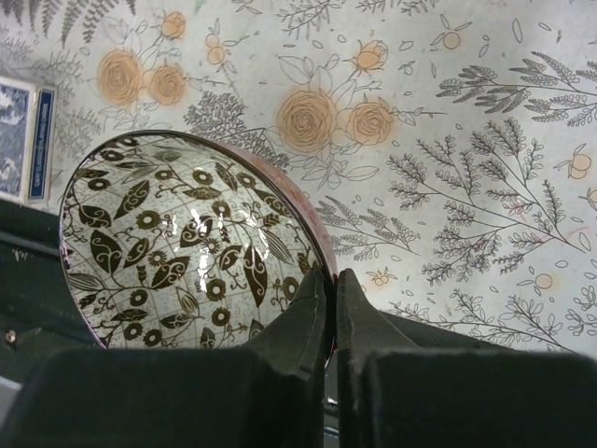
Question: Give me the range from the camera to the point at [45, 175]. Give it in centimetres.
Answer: Approximately 33.3 centimetres

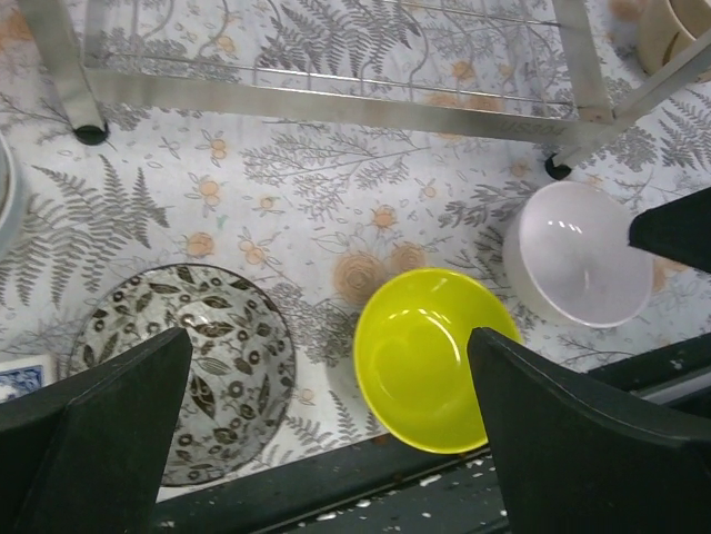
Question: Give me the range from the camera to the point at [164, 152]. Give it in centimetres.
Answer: Approximately 34.1 centimetres

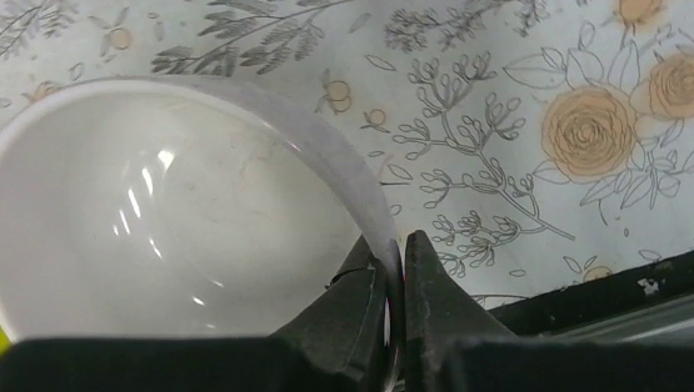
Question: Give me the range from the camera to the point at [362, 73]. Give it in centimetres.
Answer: Approximately 22.8 centimetres

